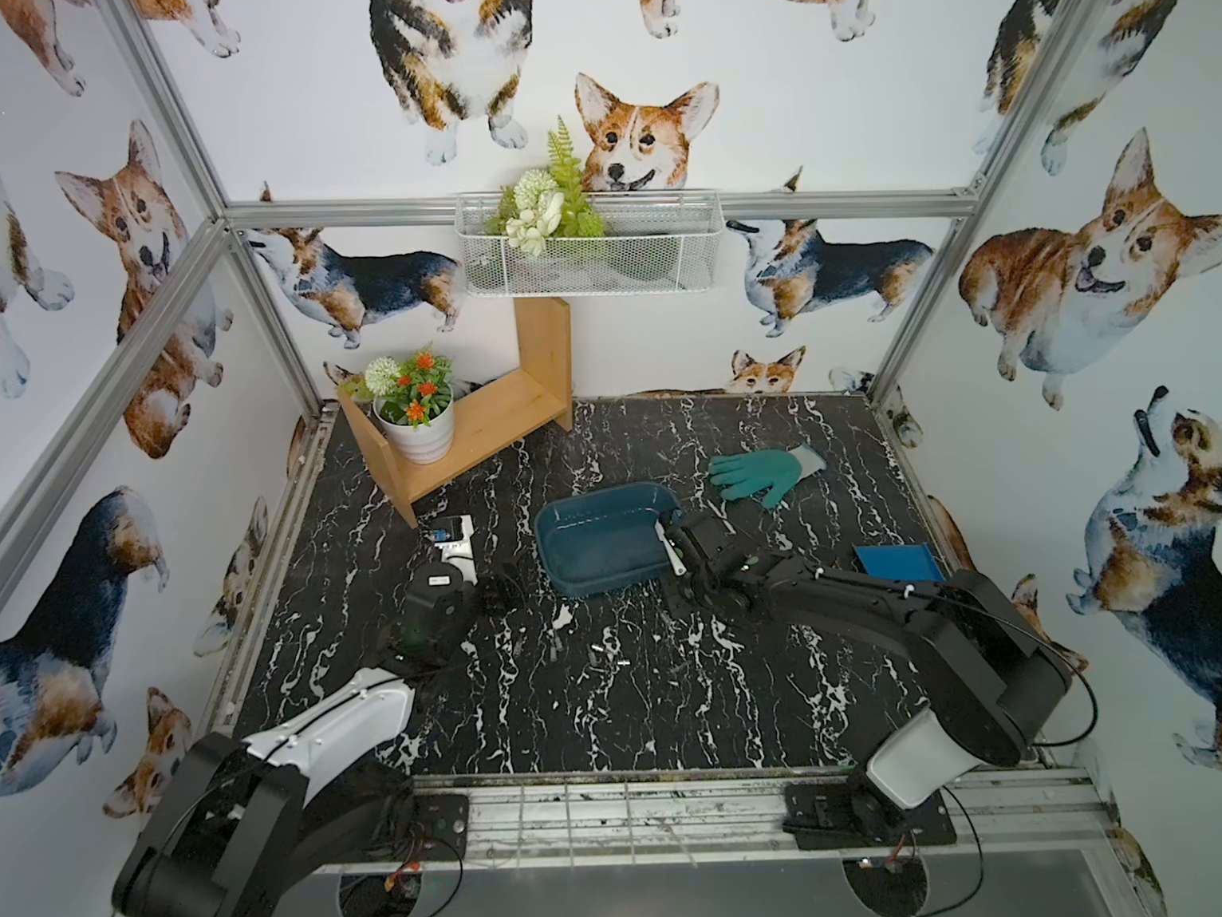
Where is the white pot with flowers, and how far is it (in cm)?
(412, 397), 94.4 cm
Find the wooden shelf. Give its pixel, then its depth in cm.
(498, 411), 116.2 cm
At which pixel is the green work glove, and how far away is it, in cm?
(776, 474), 110.1 cm
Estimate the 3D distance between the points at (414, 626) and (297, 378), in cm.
71.7
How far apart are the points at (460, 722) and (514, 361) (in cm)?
67.2
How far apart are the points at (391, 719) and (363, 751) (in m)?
0.043
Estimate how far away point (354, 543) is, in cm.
103.1
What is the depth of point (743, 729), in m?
0.833
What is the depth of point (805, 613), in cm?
61.2
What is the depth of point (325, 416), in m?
1.247
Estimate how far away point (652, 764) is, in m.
0.802
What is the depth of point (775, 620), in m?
0.650
